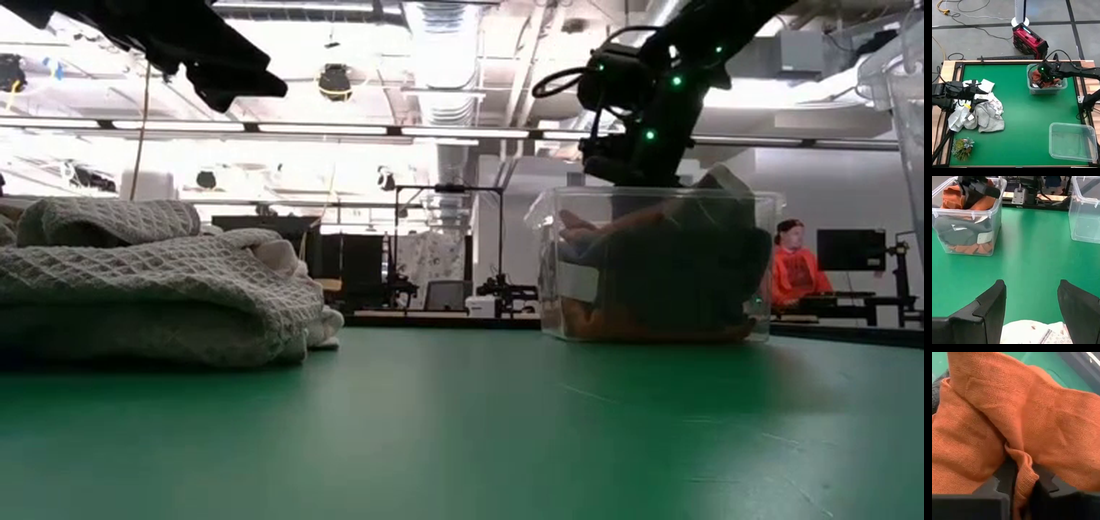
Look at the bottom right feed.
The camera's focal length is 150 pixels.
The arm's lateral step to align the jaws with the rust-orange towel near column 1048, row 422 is 1.9 centimetres right.
